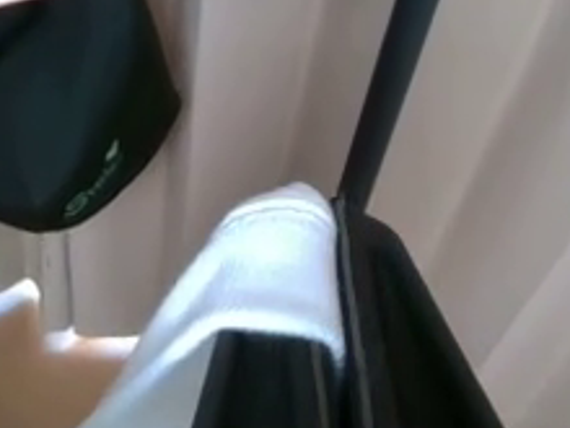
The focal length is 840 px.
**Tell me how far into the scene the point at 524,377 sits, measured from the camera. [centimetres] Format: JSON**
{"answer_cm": 110.4}

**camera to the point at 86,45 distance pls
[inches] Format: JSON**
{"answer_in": 26.3}

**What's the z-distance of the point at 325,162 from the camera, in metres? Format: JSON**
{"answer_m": 1.026}

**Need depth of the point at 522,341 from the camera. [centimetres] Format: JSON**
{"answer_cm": 104.9}

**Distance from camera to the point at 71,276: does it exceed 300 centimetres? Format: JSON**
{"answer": false}

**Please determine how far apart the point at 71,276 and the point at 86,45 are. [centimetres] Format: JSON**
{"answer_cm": 67.1}

